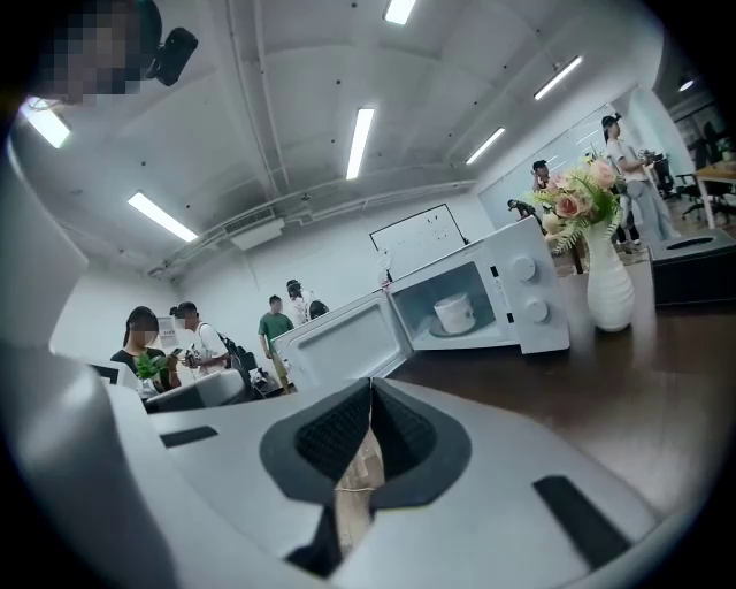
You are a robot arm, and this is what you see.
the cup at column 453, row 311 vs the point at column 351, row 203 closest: the cup at column 453, row 311
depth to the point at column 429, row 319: 0.59 meters
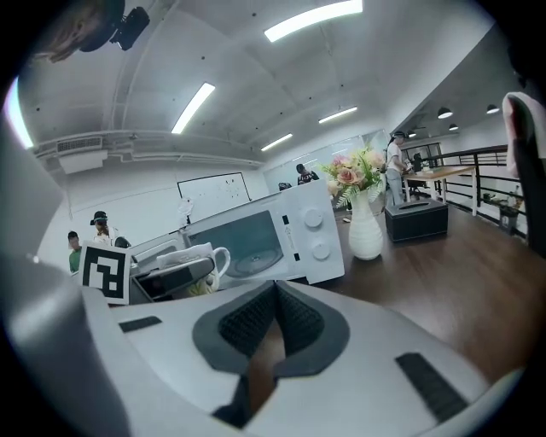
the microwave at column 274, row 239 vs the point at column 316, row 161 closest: the microwave at column 274, row 239
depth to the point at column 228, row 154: 3.85 meters
